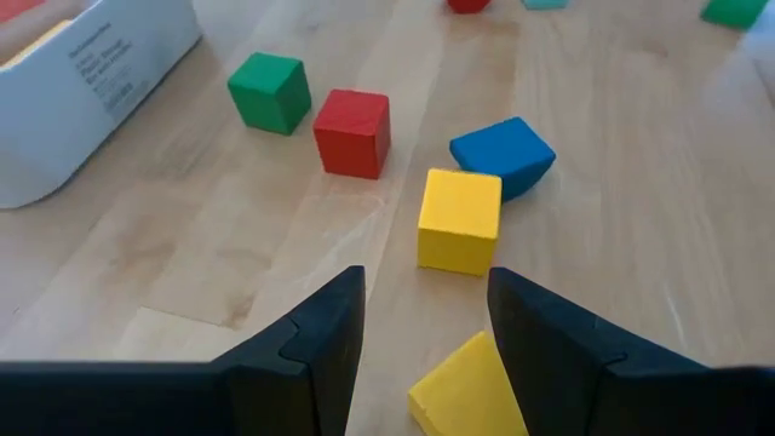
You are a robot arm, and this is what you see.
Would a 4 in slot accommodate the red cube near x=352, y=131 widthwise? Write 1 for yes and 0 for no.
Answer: 1
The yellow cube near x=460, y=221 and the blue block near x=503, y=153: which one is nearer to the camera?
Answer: The yellow cube is closest.
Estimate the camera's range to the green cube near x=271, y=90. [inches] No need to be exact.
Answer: The green cube near x=271, y=90 sits about 8 in away.
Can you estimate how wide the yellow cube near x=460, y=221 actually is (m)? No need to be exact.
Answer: About 0.03 m, judging by the image.
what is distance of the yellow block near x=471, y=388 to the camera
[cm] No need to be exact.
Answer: The depth is 11 cm.
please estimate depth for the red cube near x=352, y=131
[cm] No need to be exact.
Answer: The red cube near x=352, y=131 sits about 18 cm away.
